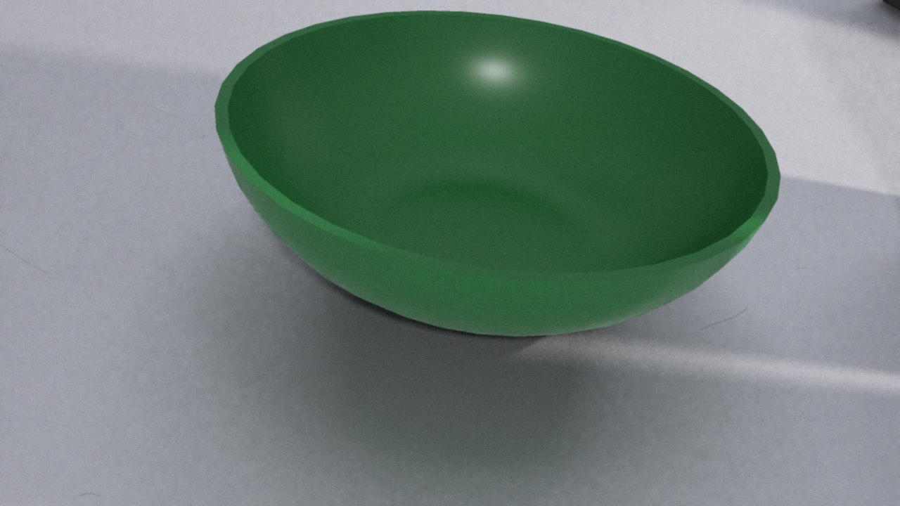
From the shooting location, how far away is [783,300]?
28.3cm

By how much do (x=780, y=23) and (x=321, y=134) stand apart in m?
0.244

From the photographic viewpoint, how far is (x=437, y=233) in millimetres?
284

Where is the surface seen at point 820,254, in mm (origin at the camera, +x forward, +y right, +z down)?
(304, 104, 0)

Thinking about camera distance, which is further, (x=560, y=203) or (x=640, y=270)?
(x=560, y=203)

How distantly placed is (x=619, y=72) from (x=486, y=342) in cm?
10.2

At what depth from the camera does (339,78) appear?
0.305 m

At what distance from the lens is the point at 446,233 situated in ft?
0.932

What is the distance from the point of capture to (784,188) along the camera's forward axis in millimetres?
334

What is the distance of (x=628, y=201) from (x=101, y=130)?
0.155 m

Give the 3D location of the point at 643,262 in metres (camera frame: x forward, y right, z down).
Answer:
(0.276, 0.049, 0.002)

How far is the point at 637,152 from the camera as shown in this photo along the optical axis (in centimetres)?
30.6

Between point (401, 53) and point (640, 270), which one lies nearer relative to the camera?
point (640, 270)

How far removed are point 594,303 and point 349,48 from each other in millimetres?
126

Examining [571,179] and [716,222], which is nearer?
[716,222]

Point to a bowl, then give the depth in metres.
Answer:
(493, 168), 0.315 metres

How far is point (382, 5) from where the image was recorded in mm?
422

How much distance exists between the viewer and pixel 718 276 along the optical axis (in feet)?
0.948
